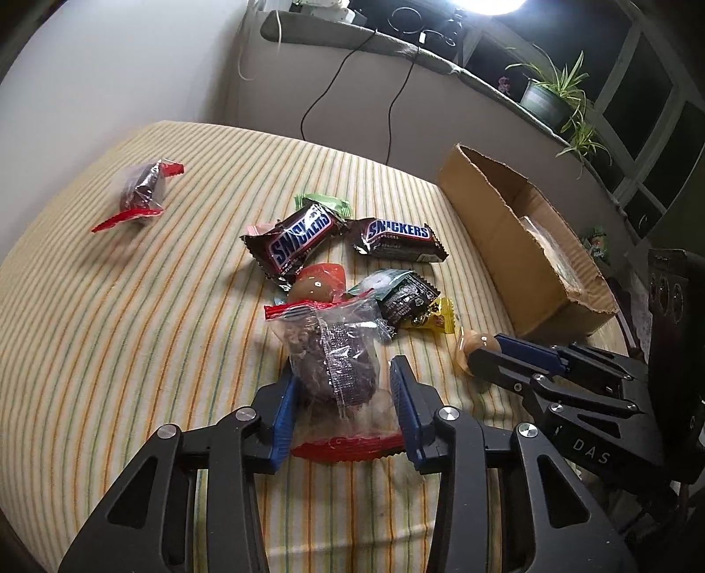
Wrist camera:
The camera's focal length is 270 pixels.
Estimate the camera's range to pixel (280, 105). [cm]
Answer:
47.8 centimeters
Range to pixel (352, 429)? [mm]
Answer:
97 millimeters
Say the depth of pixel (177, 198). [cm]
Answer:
17.0 centimeters
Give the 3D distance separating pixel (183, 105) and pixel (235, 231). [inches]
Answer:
15.0 inches
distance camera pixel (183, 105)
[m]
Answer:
0.319 meters
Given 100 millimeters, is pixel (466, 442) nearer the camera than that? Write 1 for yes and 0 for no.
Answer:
1
